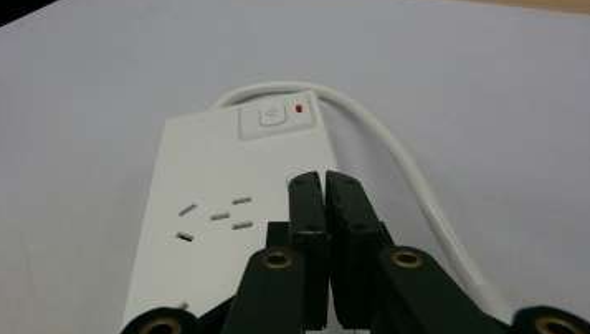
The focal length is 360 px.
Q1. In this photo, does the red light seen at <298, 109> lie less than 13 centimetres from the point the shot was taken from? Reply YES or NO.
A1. NO

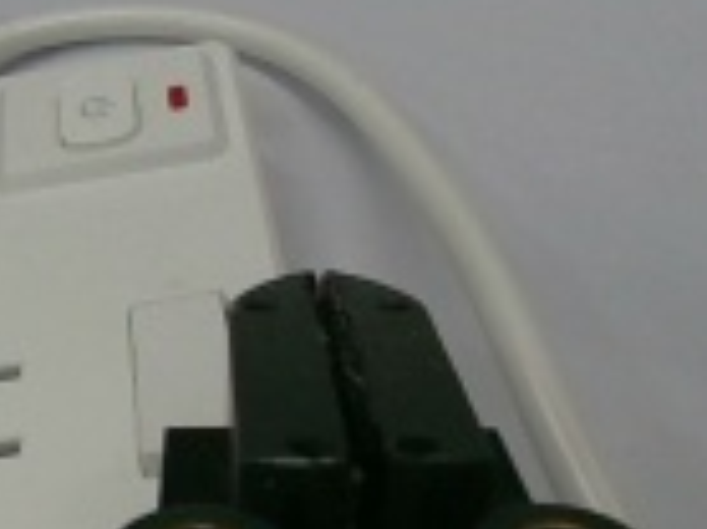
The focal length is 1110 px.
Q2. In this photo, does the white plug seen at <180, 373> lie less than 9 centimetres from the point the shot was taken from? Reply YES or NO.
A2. NO

